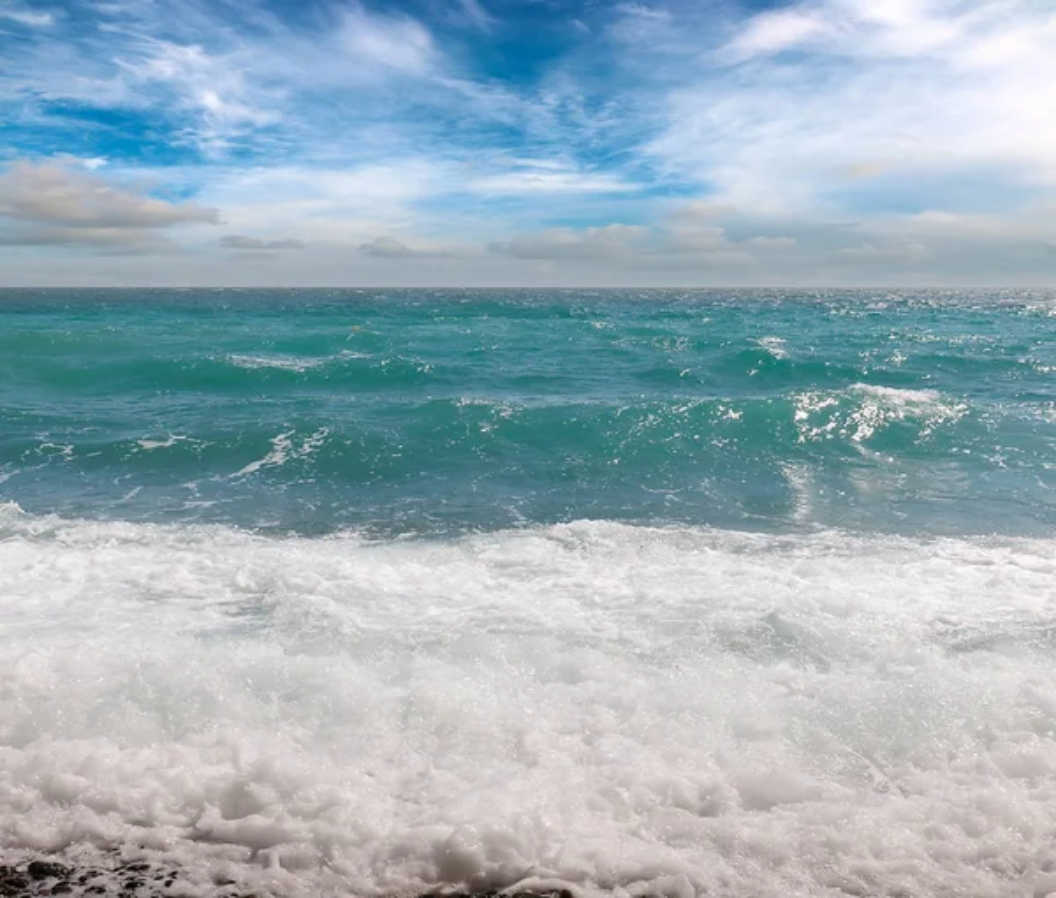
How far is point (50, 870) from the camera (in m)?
3.629
